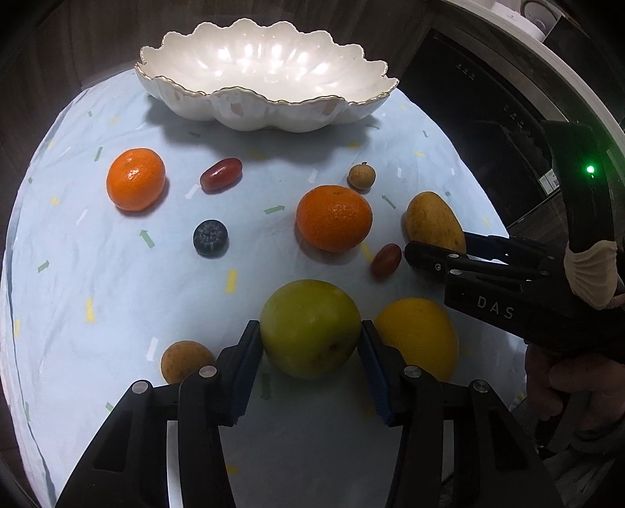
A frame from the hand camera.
Input: If someone meant to list the green apple and the blueberry from right to left but mistakenly went left to right, which would they name first, the green apple or the blueberry?
Output: The blueberry.
Input: If you subtract the horizontal image position of the blueberry from that of the lemon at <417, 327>, measured from the left edge, is the result positive?
Output: Yes.
Input: In image coordinates where y increases downward, which object has the bigger y value: the lemon or the blueberry?
Output: The lemon.
Input: Suppose the lemon leans over sideways onto the green apple. Which side of the lemon should be propped, right or left, camera's view?
Output: Left.
Input: Which way does the light blue cloth at <129, 292> travel if it's shoved inward, toward the photo's middle, right or left?
Output: Right.
Input: If you wanted to hide one of these under the other, which would go on top, the green apple or the blueberry?
Output: The green apple.
